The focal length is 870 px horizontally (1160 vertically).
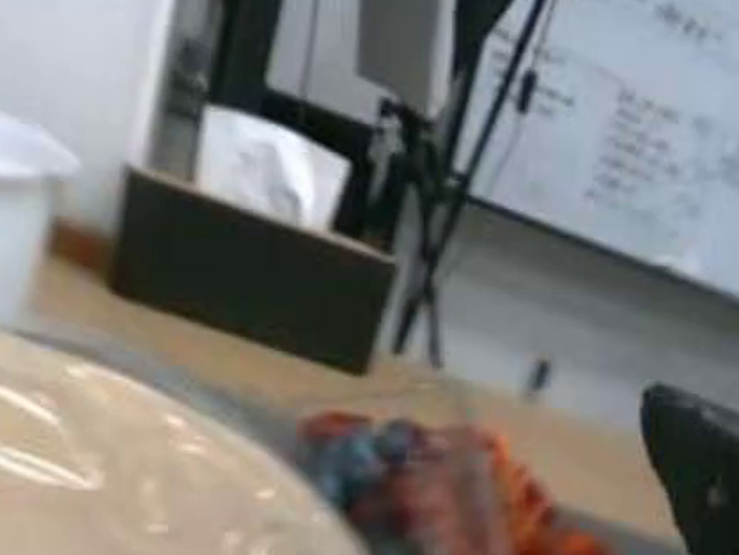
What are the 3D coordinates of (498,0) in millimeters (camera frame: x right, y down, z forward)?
(188, -313, 1403)

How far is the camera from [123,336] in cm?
59.9

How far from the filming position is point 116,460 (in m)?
0.295

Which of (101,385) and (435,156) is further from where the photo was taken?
(435,156)

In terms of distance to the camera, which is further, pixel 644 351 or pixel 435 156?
pixel 644 351

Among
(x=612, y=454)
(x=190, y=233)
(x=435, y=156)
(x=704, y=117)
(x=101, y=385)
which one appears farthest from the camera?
(x=704, y=117)

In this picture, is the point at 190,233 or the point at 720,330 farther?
the point at 720,330

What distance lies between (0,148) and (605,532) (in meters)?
0.456

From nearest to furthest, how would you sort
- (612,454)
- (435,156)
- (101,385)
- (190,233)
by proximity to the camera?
(101,385), (190,233), (612,454), (435,156)

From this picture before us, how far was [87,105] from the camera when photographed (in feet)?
2.350

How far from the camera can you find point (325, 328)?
0.721m

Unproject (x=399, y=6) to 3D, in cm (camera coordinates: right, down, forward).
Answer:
(4.1, -32.5, 145.0)

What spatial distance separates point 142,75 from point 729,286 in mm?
2510

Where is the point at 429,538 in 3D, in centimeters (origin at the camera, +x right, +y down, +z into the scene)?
(2.7, 9.3, 41.6)

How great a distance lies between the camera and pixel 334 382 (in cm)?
70.5

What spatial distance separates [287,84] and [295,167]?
209.4 centimetres

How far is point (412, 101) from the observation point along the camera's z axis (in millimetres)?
1404

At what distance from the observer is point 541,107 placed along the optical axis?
2.637 meters

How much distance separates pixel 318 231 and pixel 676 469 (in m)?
0.591

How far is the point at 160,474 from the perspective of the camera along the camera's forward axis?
0.294m

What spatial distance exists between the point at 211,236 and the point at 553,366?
7.977 feet

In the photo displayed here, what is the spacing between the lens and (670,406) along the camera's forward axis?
0.409 ft
